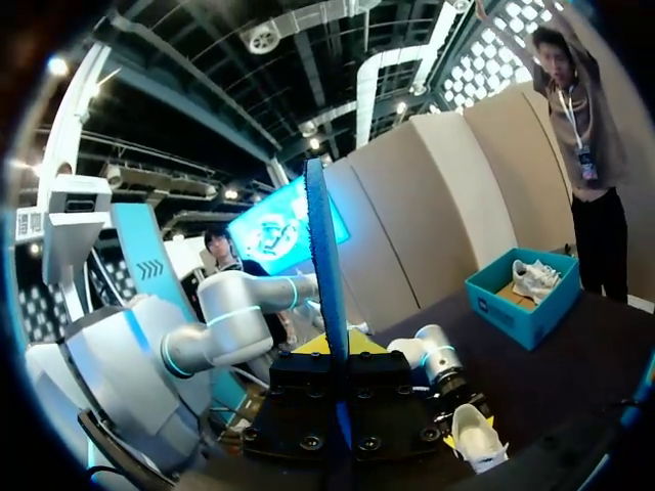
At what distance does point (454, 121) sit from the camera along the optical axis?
1.599m

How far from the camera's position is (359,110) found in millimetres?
4949

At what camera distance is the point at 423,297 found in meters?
2.029

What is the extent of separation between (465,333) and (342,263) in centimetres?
157.6

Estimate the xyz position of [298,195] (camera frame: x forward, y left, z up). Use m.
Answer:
(1.709, 0.359, 0.460)

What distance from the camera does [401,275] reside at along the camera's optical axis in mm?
2044

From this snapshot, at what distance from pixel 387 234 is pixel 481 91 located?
3377 millimetres

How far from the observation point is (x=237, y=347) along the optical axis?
1.134 ft

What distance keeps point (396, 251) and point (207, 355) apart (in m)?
1.860

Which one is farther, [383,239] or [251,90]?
[251,90]

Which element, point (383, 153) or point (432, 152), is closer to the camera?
point (432, 152)

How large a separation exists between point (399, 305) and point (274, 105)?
5.042 m

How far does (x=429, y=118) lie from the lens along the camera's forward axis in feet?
4.984

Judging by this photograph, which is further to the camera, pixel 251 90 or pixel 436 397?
pixel 251 90

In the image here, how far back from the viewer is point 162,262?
191.2 cm

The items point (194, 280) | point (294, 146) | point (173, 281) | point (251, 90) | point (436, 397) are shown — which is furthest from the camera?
point (294, 146)

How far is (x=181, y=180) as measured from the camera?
404.8cm

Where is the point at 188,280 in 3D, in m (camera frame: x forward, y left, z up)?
(2.331, 2.042, -0.387)

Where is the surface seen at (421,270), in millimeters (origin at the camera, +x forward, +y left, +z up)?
(1952, -753, -179)

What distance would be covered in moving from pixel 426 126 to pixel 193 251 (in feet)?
11.574

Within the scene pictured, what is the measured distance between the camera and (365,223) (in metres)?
2.010

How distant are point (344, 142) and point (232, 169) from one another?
3.765m

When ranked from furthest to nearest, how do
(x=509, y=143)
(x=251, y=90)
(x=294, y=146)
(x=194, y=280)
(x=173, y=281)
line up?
(x=294, y=146) → (x=251, y=90) → (x=194, y=280) → (x=173, y=281) → (x=509, y=143)
